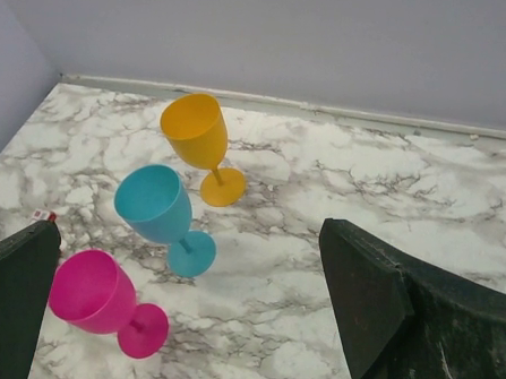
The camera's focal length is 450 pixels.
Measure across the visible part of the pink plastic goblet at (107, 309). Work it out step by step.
True size ~ 6.8 cm
Edges: (86, 331), (132, 284)
Apparent size = sqrt((132 - 86)**2 + (331 - 284)**2) = 66 px
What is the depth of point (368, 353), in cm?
10.6
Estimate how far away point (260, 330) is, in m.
0.56
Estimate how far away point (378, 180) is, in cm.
63.5
